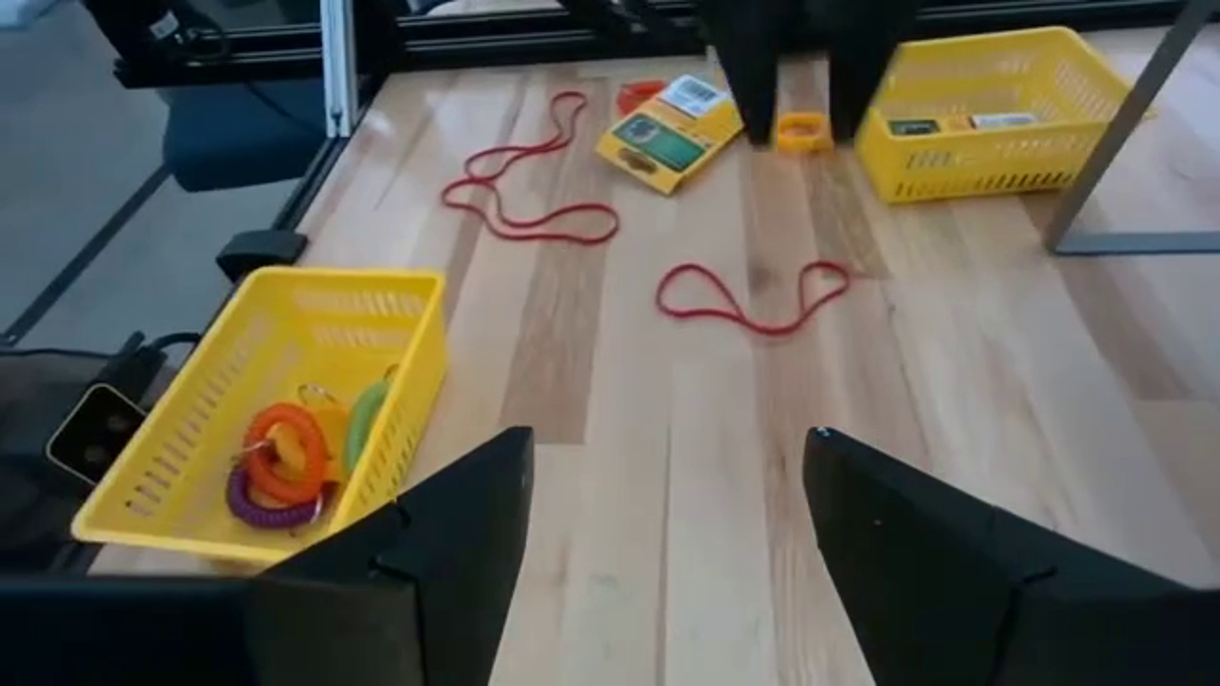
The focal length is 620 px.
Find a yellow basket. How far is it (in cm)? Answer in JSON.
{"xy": [319, 326], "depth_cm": 35.0}
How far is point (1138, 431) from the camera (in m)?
0.286
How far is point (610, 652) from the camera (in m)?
0.248
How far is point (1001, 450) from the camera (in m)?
0.287
